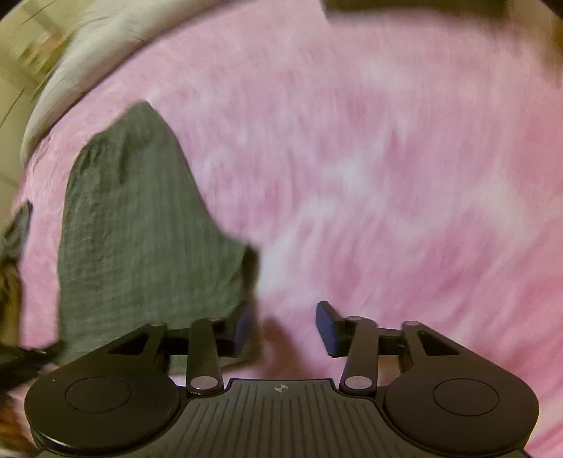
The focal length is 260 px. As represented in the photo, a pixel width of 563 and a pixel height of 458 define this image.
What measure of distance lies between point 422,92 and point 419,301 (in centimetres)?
21.1

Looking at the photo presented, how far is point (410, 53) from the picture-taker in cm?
23.3

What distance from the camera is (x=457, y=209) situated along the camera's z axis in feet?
0.565

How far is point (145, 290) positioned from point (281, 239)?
5.79 inches

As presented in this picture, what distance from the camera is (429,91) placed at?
0.689ft

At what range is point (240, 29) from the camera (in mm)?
372

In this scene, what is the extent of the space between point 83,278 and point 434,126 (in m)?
0.441

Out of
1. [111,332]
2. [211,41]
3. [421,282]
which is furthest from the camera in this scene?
[211,41]

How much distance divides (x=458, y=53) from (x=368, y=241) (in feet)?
0.951

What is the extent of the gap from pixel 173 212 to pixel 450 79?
0.341m

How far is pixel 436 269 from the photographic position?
16.6 cm

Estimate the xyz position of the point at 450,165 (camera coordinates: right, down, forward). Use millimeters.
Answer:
(143, -71, 184)

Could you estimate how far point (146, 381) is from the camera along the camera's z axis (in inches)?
2.16

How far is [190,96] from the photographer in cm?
33.6

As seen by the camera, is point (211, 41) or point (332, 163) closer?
point (332, 163)

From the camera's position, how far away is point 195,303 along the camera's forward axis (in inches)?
8.63

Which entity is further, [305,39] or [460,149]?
[305,39]

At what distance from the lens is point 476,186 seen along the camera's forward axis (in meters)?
0.170

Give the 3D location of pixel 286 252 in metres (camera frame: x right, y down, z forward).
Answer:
(0.003, 0.003, 0.211)

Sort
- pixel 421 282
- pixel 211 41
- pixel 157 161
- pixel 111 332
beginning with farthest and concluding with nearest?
1. pixel 211 41
2. pixel 157 161
3. pixel 111 332
4. pixel 421 282

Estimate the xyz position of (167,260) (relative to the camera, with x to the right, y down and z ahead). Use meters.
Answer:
(-0.112, 0.012, 0.242)

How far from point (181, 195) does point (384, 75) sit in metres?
0.262
